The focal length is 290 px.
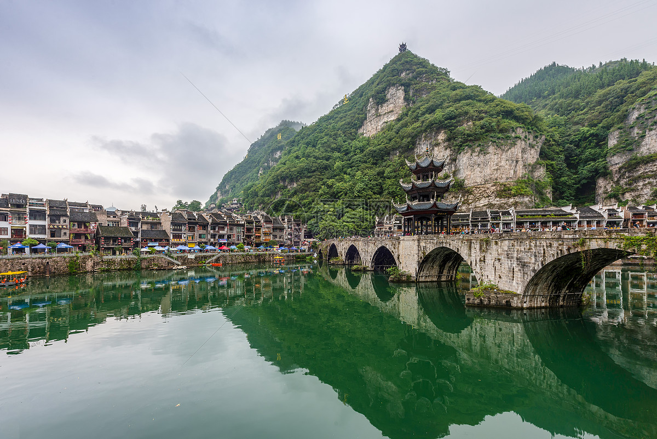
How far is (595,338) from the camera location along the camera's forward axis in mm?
16406

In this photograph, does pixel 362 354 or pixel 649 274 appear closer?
pixel 362 354

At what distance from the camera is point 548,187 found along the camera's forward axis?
231ft

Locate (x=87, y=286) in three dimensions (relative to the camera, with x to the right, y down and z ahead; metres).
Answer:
(-27.82, 7.77, 33.81)

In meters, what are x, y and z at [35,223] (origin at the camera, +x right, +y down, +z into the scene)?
(-50.89, 0.67, 50.97)

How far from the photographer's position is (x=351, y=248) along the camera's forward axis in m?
59.5

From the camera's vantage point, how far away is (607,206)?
55219 millimetres

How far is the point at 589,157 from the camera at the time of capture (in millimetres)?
71875

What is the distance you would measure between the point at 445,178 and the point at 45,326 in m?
78.7

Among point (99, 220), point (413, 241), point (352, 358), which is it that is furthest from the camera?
point (99, 220)

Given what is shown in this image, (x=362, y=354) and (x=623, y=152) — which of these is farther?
(x=623, y=152)

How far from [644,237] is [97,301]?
1524 inches

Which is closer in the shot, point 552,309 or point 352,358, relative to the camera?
point 352,358

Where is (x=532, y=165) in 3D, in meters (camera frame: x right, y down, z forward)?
(50.85, -13.48, 72.88)

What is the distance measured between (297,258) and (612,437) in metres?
64.7

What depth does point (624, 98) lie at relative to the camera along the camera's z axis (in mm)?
74938

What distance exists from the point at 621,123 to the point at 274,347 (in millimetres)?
95708

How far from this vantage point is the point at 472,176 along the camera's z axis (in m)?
75.7

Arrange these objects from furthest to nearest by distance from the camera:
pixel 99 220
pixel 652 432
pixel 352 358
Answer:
pixel 99 220 > pixel 352 358 > pixel 652 432

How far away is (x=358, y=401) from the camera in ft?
35.5

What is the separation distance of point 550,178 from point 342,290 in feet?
221

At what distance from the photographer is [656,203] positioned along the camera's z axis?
53406 millimetres

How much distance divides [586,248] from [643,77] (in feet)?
323
